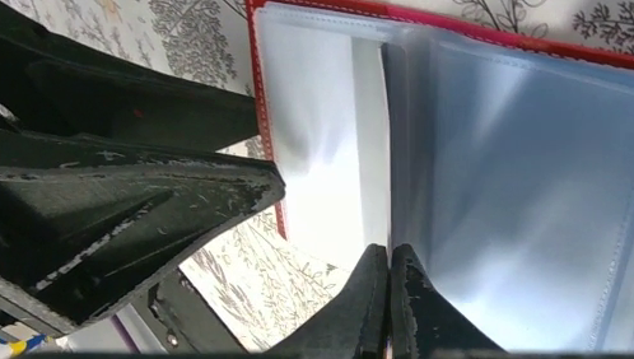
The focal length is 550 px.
Would you say the point at (x=620, y=41) lies more than 200 mm from where the camera is? Reply YES or NO.
NO

How far is the point at (x=582, y=203) from where the picture was taken?
122 mm

Where along the depth axis is the point at (x=294, y=52), counting from the camera?
181 mm

Find out if the point at (x=303, y=283) is farther than 400 mm from the camera
Reply YES or NO.
NO

what depth is the point at (x=218, y=1) at
217 mm

Where along the depth axis is the point at (x=35, y=77), counting from the camera?
192 mm

